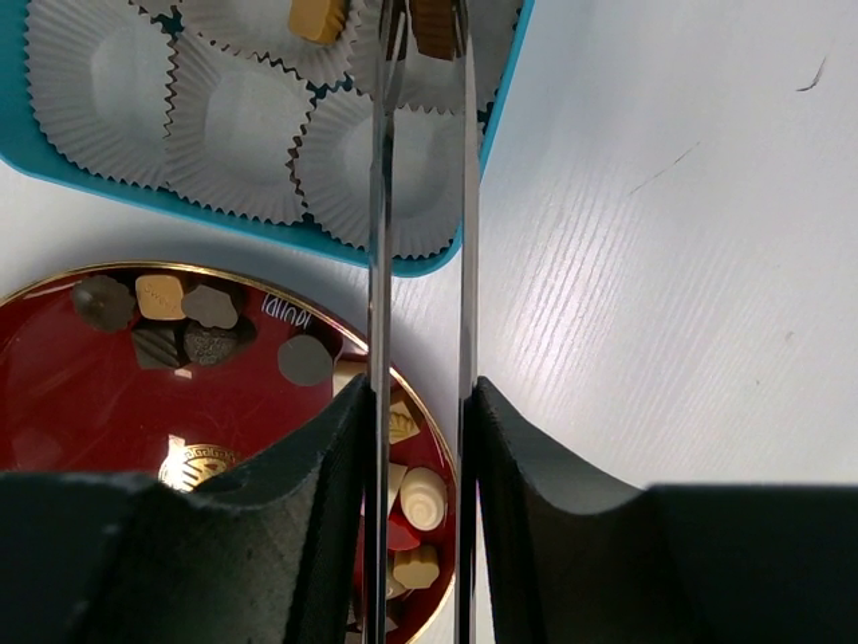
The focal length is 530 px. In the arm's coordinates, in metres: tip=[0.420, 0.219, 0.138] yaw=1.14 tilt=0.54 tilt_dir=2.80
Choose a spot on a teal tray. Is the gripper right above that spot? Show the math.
Teal tray: pixel (24, 148)
Going straight down, the gripper lands at: (438, 277)
Offset right in the picture: about -0.161 m
Offset up in the picture: about 0.060 m
Picture right, in the arm's axes = (cos(yaw), sin(yaw)) = (cos(1.14), sin(1.14)) = (0.418, 0.909)
Picture up, in the arm's axes = (-sin(yaw), cos(yaw)) = (-0.909, 0.418)
Move = offset right * picture right + offset up * picture up = -0.161 * (0.418, 0.909) + 0.060 * (-0.909, 0.418) = (-0.122, -0.121) m
Target = tip + move = (0.420, 0.219) + (-0.122, -0.121) = (0.298, 0.098) m
Length of the move = sqrt((-0.122)^2 + (-0.121)^2) = 0.172 m
Lined up (within 0.02 m)? 0.172 >= 0.02, so no
